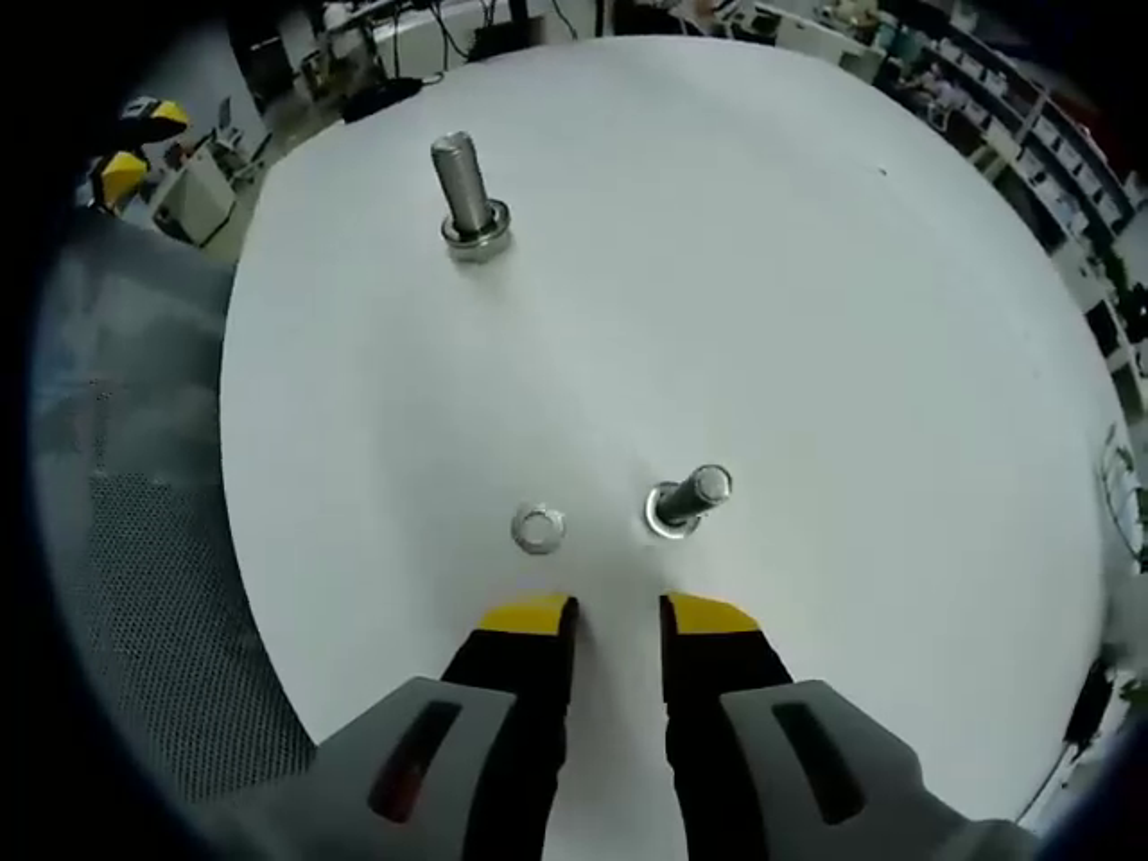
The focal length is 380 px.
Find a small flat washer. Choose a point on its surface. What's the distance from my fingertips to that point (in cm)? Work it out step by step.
Where the fingertips would meet: pixel (635, 584), depth ≈ 12.8 cm
Small flat washer: pixel (537, 528), depth ≈ 13.5 cm
Ahead = object depth − fingertip depth = 13.5 − 12.8 = 0.7 cm
Right of the fingertips ≈ -3.6 cm
Down from the fingertips ≈ -1.9 cm
Straight-line distance = √(ahead² + right² + down²) = √(0.7² + (-3.6)² + (-1.9)²) = 4.1 cm
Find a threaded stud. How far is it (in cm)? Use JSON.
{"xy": [470, 192], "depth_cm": 14.2}
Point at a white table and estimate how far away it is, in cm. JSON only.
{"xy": [772, 289], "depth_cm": 17.4}
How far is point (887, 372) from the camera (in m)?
0.161
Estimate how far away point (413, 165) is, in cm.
21.7
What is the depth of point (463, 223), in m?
0.158
